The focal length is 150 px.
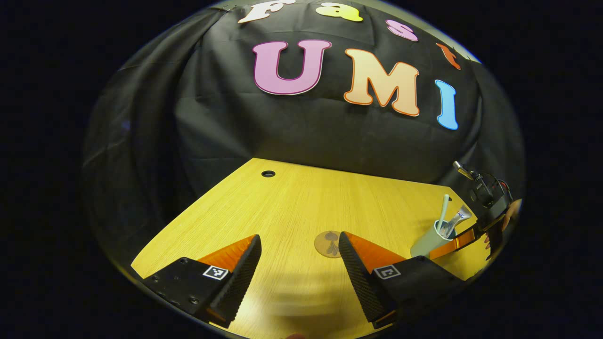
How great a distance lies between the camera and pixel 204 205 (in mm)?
359

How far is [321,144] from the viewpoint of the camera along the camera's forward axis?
627 mm

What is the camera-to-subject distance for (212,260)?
0.079m

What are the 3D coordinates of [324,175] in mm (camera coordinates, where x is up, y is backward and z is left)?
(-17, -624, -98)

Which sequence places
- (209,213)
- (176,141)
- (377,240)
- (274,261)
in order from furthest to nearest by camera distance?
(176,141) → (209,213) → (377,240) → (274,261)

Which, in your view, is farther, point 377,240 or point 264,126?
point 264,126

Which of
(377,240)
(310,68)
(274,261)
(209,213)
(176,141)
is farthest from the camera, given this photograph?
(176,141)

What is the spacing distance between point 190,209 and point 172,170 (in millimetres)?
480

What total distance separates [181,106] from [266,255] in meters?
0.825

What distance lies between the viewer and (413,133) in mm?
521

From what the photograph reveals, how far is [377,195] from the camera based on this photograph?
20.30 inches

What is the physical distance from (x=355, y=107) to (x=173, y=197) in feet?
3.412

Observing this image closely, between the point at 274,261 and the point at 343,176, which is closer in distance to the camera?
the point at 274,261

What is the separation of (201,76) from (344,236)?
2.797ft

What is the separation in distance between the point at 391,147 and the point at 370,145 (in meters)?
0.105

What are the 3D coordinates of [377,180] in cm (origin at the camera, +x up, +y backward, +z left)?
(-4.1, -63.4, -35.5)

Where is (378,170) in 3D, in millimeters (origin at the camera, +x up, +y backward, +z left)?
(11, -645, -368)

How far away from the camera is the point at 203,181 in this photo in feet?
2.322

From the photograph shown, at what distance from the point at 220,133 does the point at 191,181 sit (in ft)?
1.237

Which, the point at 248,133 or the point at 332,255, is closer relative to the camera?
the point at 332,255

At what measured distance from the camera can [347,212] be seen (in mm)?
415

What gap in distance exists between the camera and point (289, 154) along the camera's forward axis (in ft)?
2.188

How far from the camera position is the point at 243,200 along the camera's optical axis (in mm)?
417
